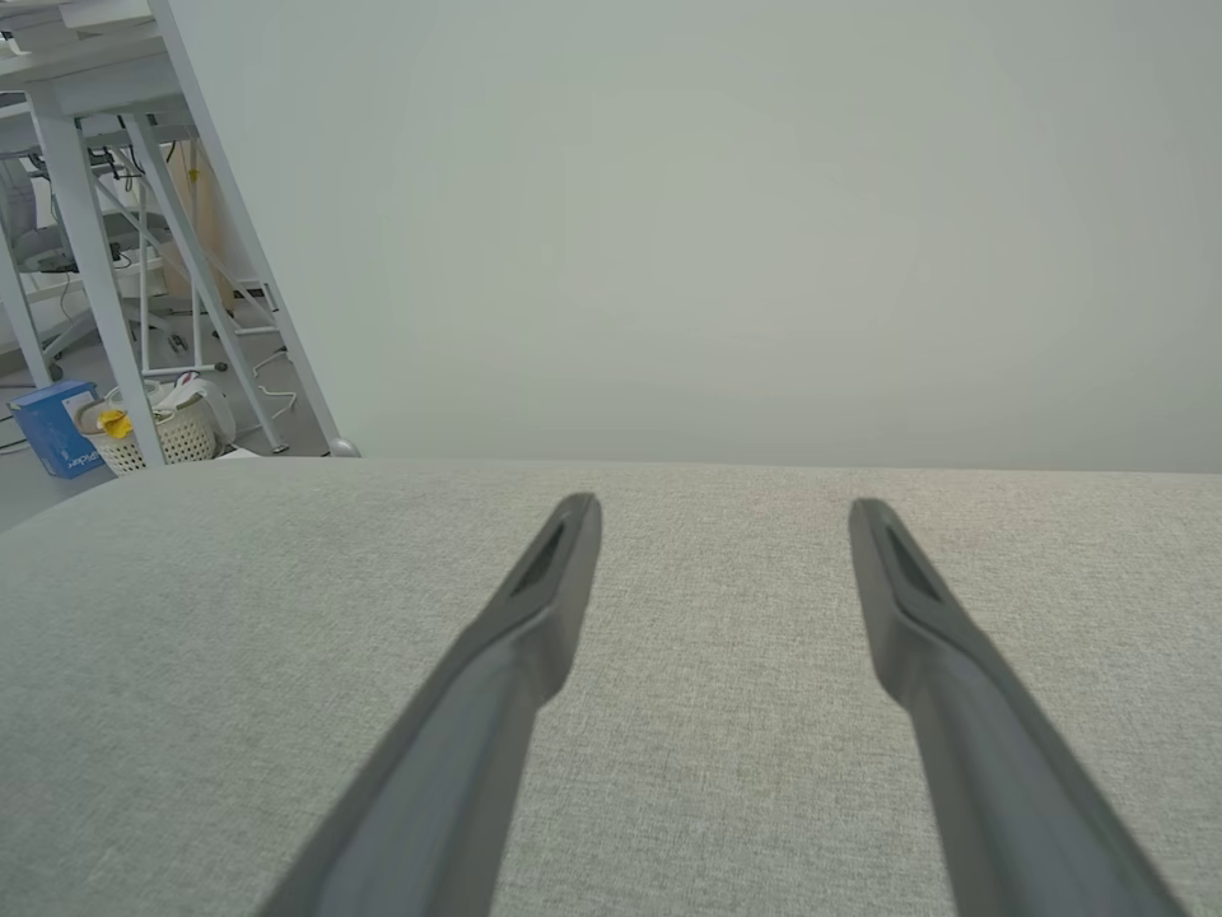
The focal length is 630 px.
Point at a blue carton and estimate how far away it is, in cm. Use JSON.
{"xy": [45, 409], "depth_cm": 123.2}
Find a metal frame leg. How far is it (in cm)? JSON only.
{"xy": [56, 125], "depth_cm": 82.5}
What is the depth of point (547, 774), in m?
0.215
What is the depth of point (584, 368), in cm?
63.6
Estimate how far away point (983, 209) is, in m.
0.472
